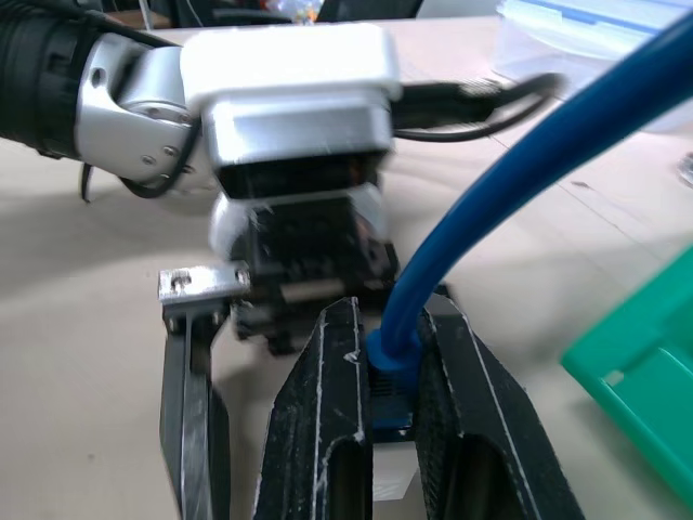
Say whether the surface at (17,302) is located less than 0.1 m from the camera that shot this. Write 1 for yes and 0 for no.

0

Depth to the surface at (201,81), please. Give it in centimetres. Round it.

The surface at (201,81) sits 9 cm from the camera.

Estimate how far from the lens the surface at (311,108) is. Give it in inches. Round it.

The distance between the lens and the surface at (311,108) is 4 in.

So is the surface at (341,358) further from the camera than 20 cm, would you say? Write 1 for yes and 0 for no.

0

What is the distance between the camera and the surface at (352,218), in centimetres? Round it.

The distance between the lens and the surface at (352,218) is 12 cm.

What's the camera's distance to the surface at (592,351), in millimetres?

Looking through the camera, the surface at (592,351) is about 113 mm away.

